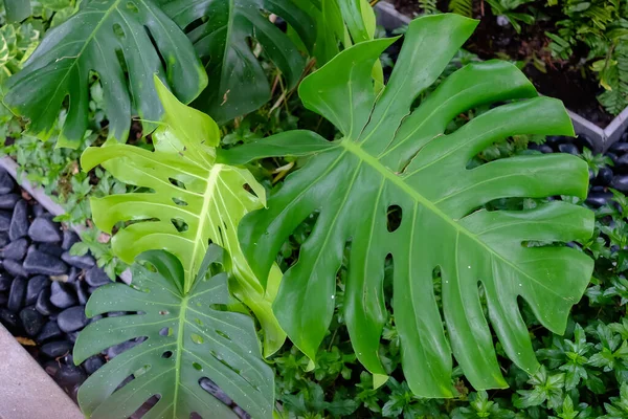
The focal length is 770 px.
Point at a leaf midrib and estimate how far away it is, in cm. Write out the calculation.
Position in the image: (427, 202)
Endpoints: (341, 139), (565, 299)
Span in the image = sqrt((565 - 341)**2 + (299 - 139)**2) = 275 px
True span ~ 39.0 cm
Depth = focal length * true span / span in the image = 770 * 39.0 / 275 = 109.2 cm
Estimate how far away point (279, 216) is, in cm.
104.2
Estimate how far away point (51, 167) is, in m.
1.571
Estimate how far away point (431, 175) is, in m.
1.080
